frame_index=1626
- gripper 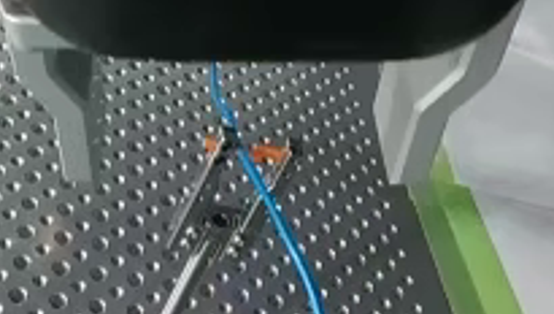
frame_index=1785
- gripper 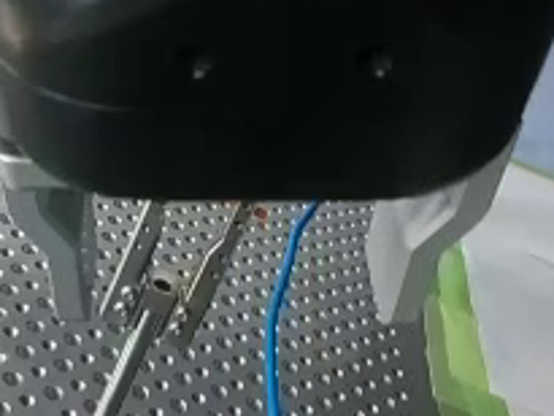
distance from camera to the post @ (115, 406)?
289 mm

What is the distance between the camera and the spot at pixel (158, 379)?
407 mm

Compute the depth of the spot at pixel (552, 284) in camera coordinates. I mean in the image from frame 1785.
718 mm

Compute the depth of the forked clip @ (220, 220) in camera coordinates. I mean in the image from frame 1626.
318 mm

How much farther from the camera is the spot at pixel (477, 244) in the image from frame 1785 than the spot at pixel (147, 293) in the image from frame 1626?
288 mm

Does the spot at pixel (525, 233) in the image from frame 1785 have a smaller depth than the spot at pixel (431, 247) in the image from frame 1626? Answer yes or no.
no

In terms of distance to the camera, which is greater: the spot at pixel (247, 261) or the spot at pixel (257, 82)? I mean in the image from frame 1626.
the spot at pixel (257, 82)

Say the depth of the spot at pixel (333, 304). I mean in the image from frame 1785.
536 mm

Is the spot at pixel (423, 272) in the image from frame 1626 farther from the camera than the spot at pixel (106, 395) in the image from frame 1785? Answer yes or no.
yes

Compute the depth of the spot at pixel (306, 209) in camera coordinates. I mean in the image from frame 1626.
523 mm

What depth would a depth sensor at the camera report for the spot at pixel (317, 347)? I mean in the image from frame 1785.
489 mm

